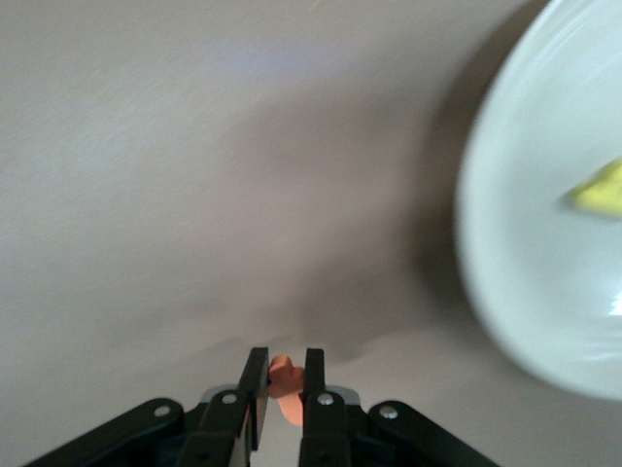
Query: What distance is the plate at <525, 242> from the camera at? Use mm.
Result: Close to 168mm.
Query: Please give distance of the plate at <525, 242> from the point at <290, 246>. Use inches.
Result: Roughly 4.2in.
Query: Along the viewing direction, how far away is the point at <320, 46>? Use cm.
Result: That's 15.0cm.
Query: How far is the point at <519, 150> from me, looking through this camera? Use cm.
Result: 15.5cm or so.
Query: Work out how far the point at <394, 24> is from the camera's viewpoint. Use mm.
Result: Depth: 148mm.
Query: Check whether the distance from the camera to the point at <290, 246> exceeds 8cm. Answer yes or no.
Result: yes
